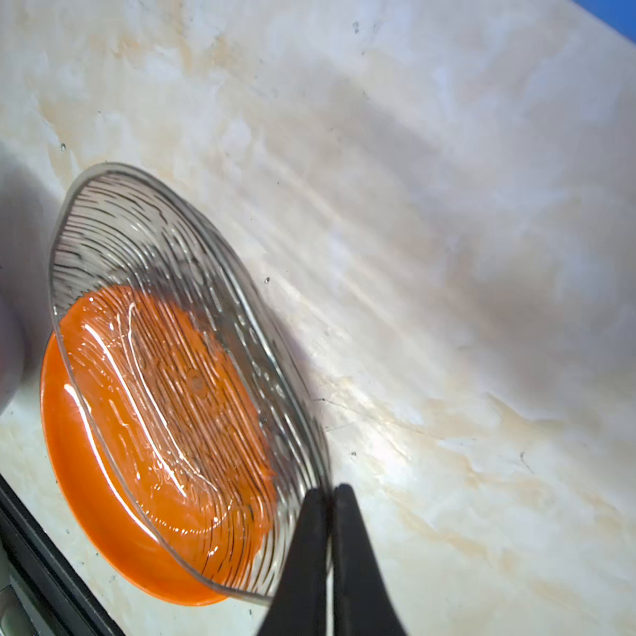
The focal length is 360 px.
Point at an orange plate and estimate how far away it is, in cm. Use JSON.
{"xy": [129, 548], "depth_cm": 19.3}
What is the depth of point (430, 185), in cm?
13.4
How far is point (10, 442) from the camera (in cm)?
25.2
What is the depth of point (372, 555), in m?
0.069
